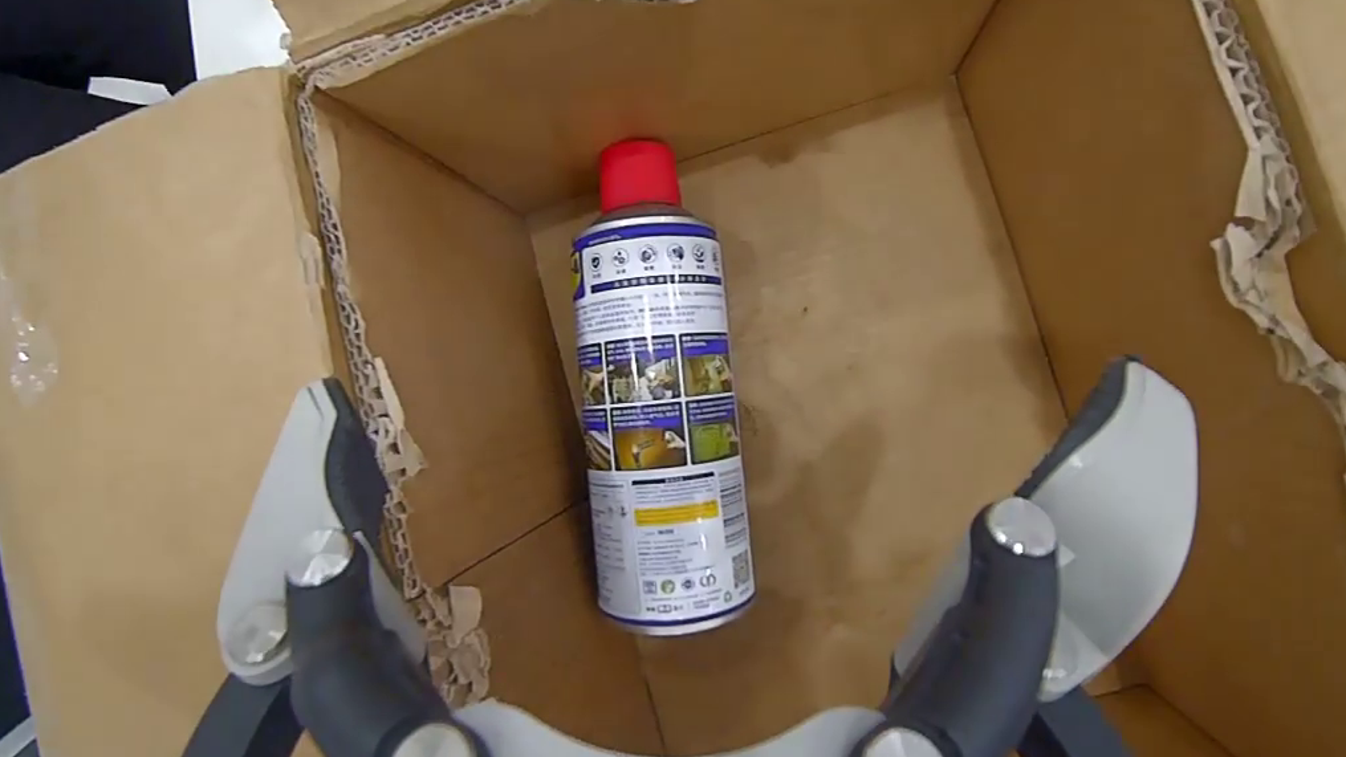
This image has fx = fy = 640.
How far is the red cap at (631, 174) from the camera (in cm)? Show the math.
Physical span ≈ 3.2 cm
Edges: (600, 177), (675, 170)
Apparent span = sqrt((675 - 600)^2 + (177 - 170)^2) = 75 px
Depth = focal length * physical span / apparent span = 640 * 3.2 / 75 = 27.3 cm
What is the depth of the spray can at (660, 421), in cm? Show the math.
Physical span ≈ 19.5 cm
Edges: (632, 141), (682, 634)
Apparent span = sqrt((682 - 632)^2 + (634 - 141)^2) = 496 px
Depth = focal length * physical span / apparent span = 640 * 19.5 / 496 = 25.2 cm
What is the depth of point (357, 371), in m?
0.164
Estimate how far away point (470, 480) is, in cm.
19.6
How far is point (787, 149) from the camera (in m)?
0.298
